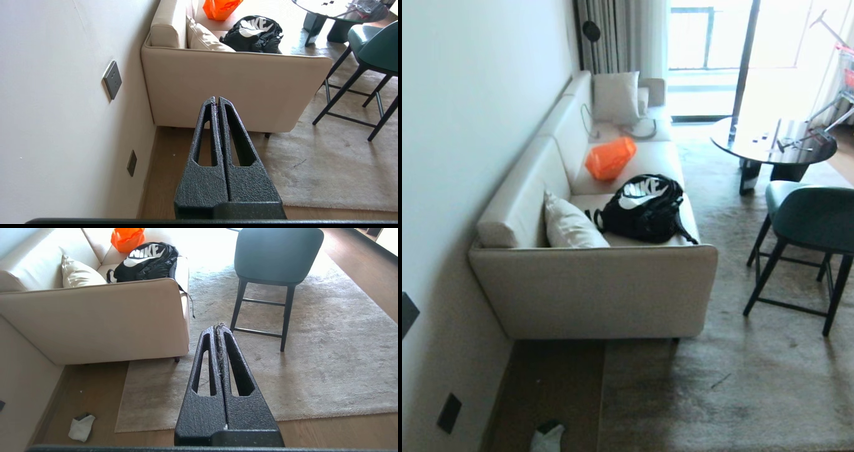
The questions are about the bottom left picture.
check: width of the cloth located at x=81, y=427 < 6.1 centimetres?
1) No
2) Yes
1

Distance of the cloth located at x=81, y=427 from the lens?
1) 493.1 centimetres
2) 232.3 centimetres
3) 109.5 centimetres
3

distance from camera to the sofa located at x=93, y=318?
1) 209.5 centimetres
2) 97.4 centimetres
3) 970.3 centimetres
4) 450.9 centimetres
2

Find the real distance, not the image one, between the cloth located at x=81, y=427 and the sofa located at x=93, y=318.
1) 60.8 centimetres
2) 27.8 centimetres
1

